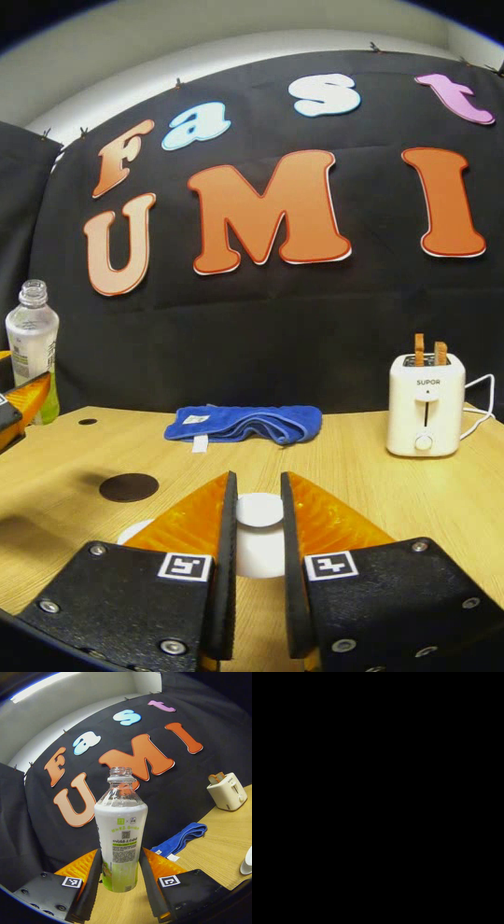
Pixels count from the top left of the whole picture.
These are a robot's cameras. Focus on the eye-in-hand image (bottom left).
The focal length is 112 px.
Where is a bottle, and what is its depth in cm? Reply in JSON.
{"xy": [121, 832], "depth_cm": 9.7}
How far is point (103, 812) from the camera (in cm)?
9.7
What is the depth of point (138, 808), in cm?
9.7
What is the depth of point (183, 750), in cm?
54.6
